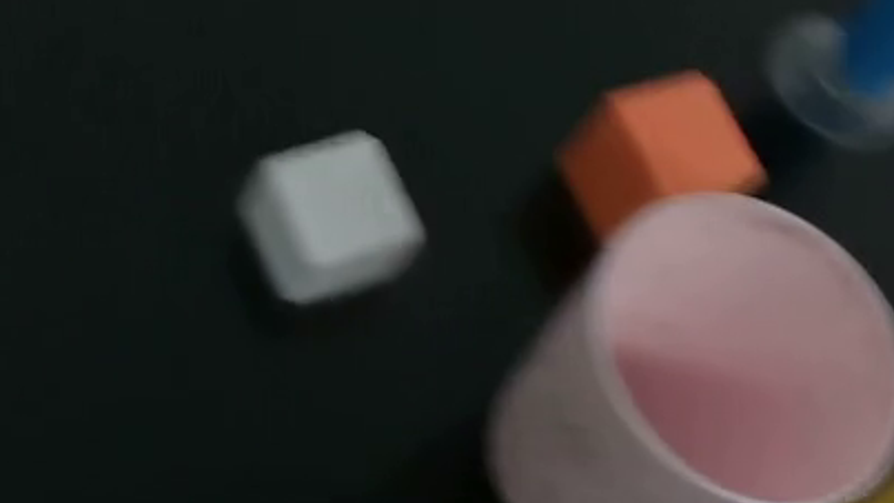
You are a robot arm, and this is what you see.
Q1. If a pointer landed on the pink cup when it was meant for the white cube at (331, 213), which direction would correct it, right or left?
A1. left

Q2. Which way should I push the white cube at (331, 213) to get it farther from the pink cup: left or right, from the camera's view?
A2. left

